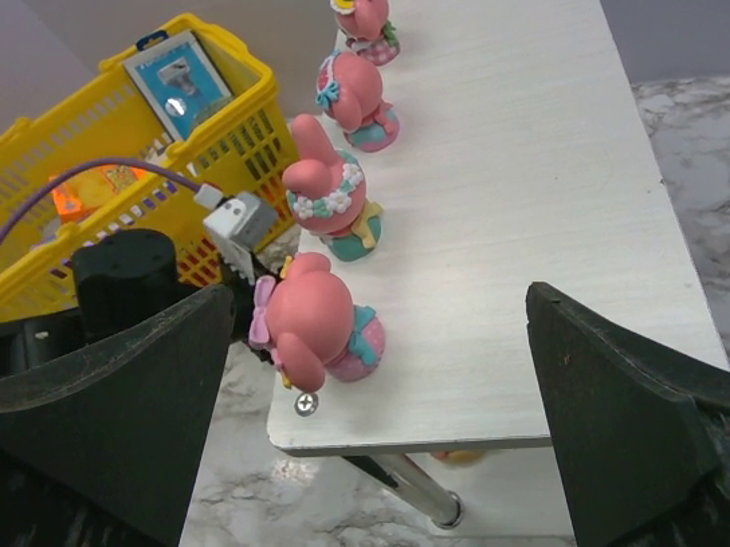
[request] Determine the axial distance between the fingertips and the red-and-pink toy near (316,333). (Unit: cm)
[reply] ~2.2 centimeters.
[request] Is the robot's tool lined up with the pink toy near (328,188), allowing 3 centimeters of error? True or false?
[reply] False.
[request] Compute the distance from the fingertips to the metal leg near (399,473). (Unit: cm)
[reply] ~24.3 centimeters.
[request] Is the red-and-pink toy near (316,333) located on the left relative to the gripper in this image? True or false?
[reply] True.
[request] How far ahead of your fingertips is the pink toy near (328,188), counting only the way the gripper faces (cm)?
[reply] ~9.6 centimeters.
